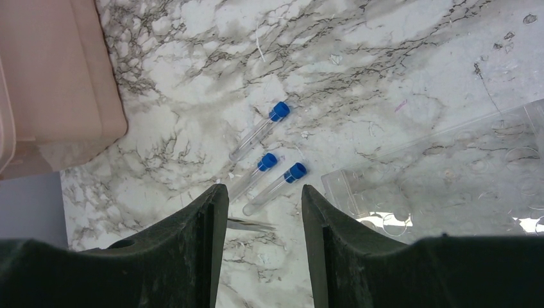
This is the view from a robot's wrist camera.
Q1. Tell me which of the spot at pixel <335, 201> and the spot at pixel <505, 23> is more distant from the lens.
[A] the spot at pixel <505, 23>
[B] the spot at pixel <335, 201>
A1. B

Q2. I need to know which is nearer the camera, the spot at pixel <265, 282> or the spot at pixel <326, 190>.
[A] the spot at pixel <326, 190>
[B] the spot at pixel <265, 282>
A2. A

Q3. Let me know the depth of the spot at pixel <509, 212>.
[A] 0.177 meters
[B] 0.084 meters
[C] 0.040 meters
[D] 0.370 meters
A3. A

